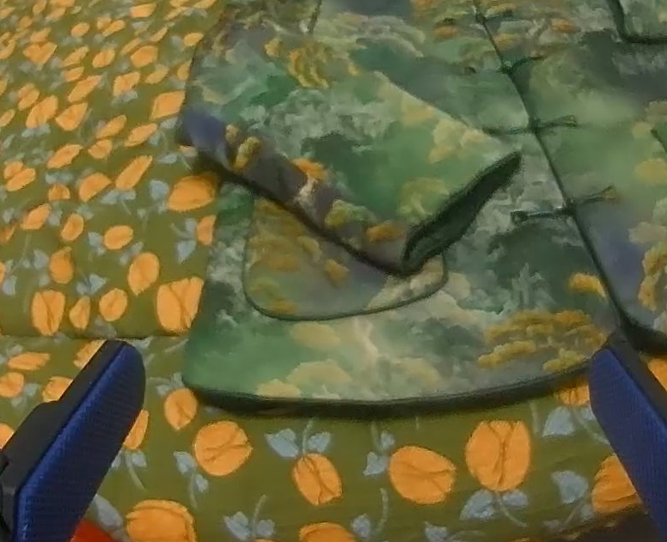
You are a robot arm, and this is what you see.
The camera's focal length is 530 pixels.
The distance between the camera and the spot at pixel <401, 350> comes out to 32.5 cm.
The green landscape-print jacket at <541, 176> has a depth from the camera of 39.2 cm.
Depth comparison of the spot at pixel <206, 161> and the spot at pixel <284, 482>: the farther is the spot at pixel <206, 161>.
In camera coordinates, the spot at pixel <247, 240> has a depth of 40.1 cm.
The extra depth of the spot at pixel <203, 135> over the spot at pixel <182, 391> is 7.7 cm.
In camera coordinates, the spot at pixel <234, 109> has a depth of 43.6 cm.
